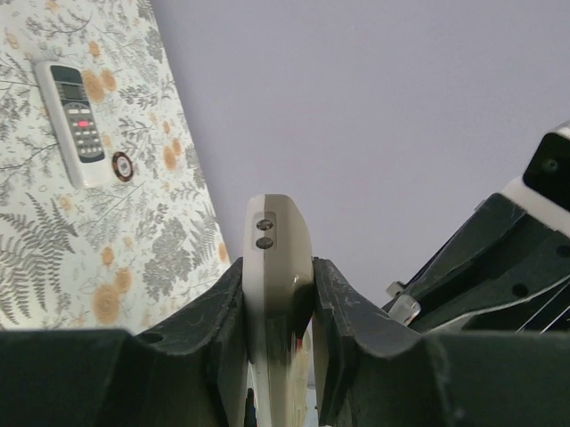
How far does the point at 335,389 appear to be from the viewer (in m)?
0.081

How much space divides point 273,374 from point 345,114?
25.43 inches

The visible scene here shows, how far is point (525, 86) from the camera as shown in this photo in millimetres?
647

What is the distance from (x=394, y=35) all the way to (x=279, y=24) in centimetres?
20.1

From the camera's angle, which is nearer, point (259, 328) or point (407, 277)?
point (259, 328)

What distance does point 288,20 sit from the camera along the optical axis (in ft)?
2.184

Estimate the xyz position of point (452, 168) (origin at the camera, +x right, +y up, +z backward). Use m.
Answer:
(0.317, 0.085, -0.715)

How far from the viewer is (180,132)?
695 millimetres

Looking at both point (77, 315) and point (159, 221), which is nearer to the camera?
point (77, 315)

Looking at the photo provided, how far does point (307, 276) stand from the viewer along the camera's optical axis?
0.371 ft

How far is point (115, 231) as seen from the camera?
1.553 ft

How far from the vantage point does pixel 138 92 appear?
0.579m

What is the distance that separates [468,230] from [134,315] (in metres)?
0.412

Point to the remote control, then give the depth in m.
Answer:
(273, 233), 0.118 m

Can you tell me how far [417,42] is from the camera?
0.650 metres

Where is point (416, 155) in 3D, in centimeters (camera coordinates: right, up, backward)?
(24.8, 11.0, -71.7)

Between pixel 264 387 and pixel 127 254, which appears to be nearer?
pixel 264 387

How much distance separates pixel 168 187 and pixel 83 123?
207mm
